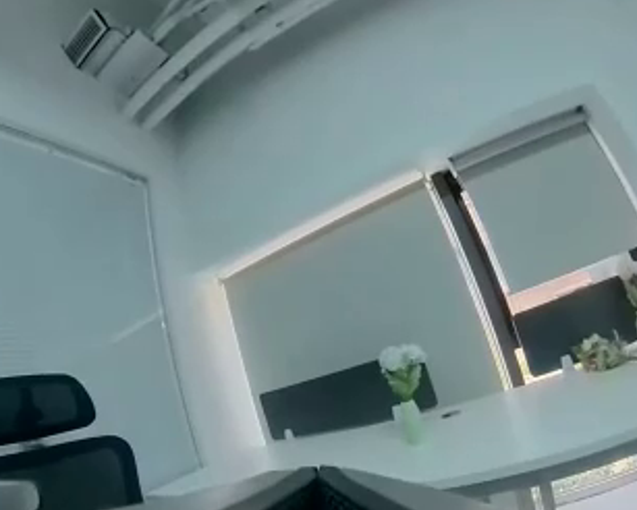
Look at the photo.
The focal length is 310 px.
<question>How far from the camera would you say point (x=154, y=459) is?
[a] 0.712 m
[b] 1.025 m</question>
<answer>b</answer>
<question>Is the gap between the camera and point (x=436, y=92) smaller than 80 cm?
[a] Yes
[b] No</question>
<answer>b</answer>
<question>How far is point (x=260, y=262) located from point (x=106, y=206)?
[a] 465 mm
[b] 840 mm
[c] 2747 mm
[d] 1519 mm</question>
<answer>b</answer>
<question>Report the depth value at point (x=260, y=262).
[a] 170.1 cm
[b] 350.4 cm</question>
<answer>a</answer>
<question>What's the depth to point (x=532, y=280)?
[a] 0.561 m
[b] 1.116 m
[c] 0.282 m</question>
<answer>b</answer>
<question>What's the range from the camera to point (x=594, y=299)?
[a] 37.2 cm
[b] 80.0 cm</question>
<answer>b</answer>
